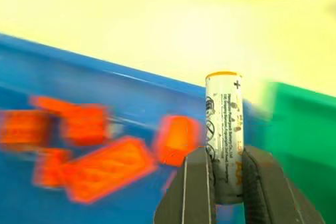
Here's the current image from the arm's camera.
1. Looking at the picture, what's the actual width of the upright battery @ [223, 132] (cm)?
1.3
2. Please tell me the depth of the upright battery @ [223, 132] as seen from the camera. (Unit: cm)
9.2
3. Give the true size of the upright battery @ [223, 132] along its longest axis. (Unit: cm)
4.7
